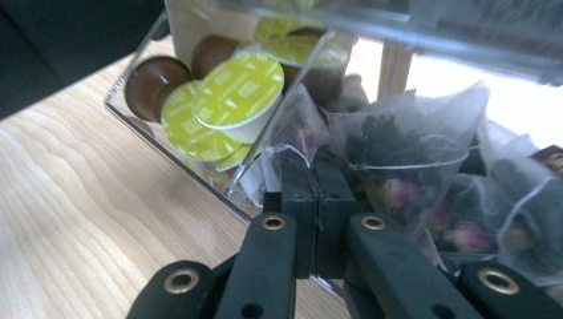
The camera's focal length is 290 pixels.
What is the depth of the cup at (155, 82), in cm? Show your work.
True size ~ 4.7 cm
Edge pixels: (133, 112), (174, 59)
Apparent size = sqrt((174 - 133)**2 + (112 - 59)**2) = 67 px
Distance from the camera = focal length * true size / apparent size = 290 * 4.7 / 67 = 20.3 cm
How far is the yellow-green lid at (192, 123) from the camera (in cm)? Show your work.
True size ~ 5.0 cm
Edge pixels: (172, 92), (215, 159)
Apparent size = sqrt((215 - 172)**2 + (159 - 92)**2) = 80 px
Distance from the camera = focal length * true size / apparent size = 290 * 5.0 / 80 = 18.1 cm
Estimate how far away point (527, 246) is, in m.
0.090
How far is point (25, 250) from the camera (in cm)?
21.7
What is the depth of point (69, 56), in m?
0.918
